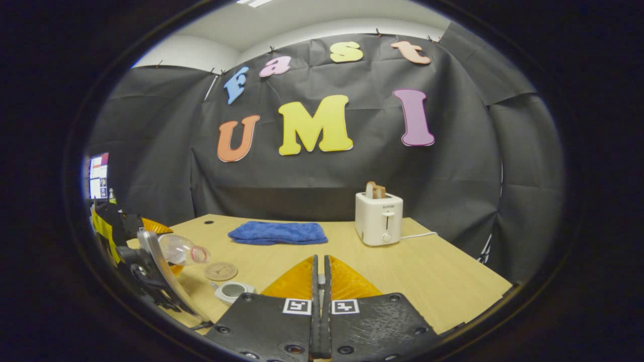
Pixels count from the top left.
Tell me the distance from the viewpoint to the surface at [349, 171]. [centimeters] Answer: 68.0 cm
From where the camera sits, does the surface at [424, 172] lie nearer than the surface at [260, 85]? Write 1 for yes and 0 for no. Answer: 1
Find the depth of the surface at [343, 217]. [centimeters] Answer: 71.7 cm
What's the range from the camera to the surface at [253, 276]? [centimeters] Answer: 30.2 cm
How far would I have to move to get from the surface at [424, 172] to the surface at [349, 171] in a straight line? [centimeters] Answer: 33.0 cm
